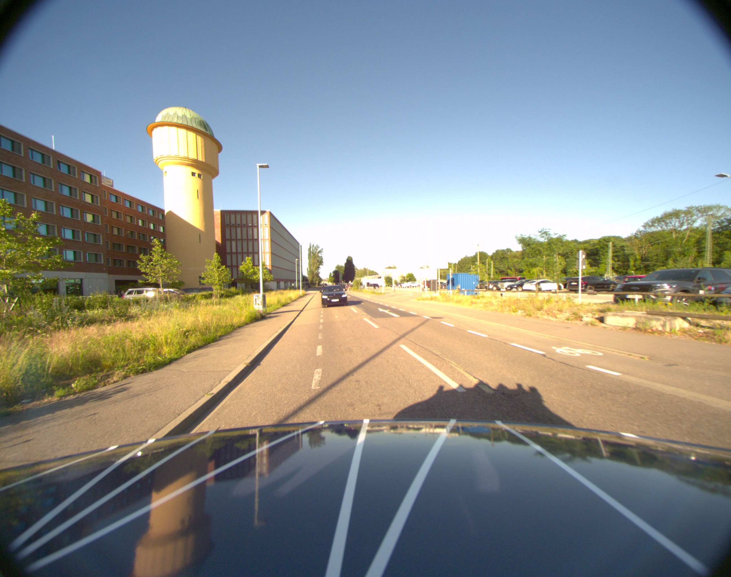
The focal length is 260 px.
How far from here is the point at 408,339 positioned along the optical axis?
305 inches

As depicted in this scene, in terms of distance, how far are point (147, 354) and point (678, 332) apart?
13.7 m

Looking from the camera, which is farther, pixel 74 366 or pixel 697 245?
pixel 697 245

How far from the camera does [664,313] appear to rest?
776cm

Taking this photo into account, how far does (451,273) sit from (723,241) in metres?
102

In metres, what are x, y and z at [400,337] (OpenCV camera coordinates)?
(1.09, 1.47, 8.24)

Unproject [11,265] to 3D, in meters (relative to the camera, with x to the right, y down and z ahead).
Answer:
(-13.99, -1.03, 10.09)

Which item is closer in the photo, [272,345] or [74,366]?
[74,366]

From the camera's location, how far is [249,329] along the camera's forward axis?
10600 mm

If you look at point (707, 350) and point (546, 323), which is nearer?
point (707, 350)

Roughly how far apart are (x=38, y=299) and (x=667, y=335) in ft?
78.8

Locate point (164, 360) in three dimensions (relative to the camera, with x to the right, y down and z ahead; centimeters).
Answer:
(-473, 162, 600)

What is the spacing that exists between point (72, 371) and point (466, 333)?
33.2 ft

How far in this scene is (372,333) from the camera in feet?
29.7

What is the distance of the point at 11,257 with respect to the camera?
10.4m

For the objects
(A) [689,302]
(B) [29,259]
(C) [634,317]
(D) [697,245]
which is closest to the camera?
(C) [634,317]

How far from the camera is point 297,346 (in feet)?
25.0

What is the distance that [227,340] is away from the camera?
28.2 ft

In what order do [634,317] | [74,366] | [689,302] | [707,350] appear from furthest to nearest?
[689,302] → [634,317] → [707,350] → [74,366]

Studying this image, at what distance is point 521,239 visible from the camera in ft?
48.1

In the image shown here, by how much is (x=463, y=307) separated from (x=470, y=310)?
1.21 metres

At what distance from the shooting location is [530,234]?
14037 millimetres

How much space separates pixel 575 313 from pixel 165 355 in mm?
13877
